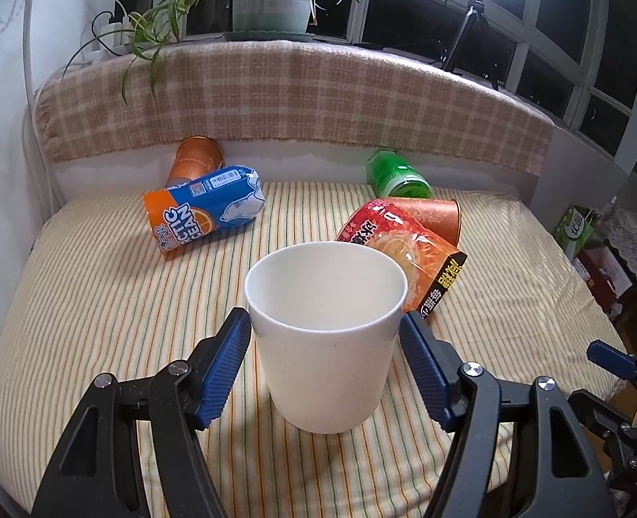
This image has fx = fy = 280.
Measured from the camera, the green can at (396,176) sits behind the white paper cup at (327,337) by 0.22 meters.
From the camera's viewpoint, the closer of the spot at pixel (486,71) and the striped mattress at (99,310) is the striped mattress at (99,310).
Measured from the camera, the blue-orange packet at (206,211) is 0.25 meters away.
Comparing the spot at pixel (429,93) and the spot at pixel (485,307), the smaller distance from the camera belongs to the spot at pixel (485,307).
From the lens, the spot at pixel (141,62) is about 0.22 meters away.
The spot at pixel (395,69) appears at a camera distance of 0.29 meters.
